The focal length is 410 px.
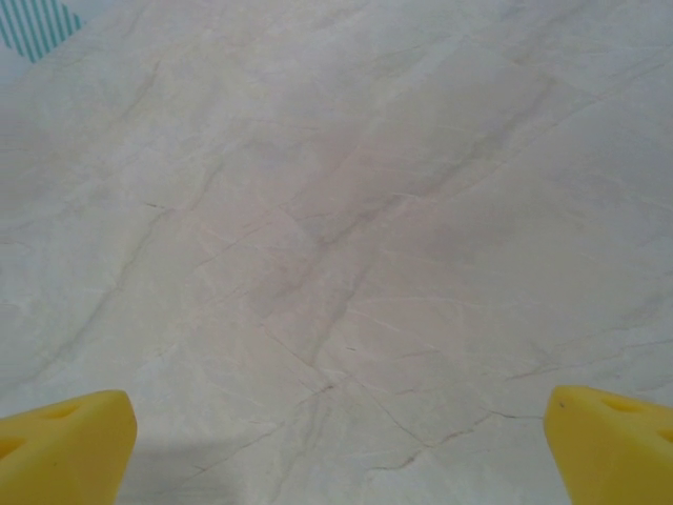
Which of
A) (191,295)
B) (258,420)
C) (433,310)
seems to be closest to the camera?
(433,310)

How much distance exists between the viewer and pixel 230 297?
10.49 inches

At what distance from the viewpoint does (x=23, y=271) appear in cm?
36.8

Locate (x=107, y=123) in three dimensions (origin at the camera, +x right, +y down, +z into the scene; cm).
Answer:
(-20.2, -11.8, 37.1)

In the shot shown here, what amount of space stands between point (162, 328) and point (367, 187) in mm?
169

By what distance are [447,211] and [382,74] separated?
0.342 feet

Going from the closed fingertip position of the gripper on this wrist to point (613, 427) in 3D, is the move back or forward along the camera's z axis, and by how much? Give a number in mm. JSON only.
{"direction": "back", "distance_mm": 21}

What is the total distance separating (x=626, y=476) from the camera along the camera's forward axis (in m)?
0.069

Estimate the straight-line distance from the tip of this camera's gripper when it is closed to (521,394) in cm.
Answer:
13.0

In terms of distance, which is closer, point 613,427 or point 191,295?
point 613,427

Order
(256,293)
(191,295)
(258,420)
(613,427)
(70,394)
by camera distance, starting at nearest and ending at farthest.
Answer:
1. (613,427)
2. (258,420)
3. (256,293)
4. (191,295)
5. (70,394)

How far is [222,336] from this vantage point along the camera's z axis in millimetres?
262

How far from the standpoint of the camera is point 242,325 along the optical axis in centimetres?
25.8

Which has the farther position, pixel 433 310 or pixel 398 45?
pixel 398 45

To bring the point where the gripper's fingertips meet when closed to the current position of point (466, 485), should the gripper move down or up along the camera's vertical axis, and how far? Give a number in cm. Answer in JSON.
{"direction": "down", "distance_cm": 7.0}

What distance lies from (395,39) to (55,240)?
12.81 inches

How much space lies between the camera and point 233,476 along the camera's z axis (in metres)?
0.235

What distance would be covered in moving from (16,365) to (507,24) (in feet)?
1.438

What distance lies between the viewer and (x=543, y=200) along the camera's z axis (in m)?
0.203

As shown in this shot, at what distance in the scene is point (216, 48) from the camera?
334 millimetres

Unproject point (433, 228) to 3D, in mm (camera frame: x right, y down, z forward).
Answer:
(55, -14, 223)

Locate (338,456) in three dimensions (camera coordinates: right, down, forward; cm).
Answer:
(0.3, 10.5, 21.4)

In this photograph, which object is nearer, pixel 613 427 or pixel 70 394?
pixel 613 427

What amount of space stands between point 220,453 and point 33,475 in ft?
0.647

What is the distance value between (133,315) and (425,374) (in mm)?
213

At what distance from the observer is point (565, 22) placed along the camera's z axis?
0.725ft

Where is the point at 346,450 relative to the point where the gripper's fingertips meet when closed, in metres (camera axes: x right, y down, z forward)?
(0.006, 0.067, 0.120)
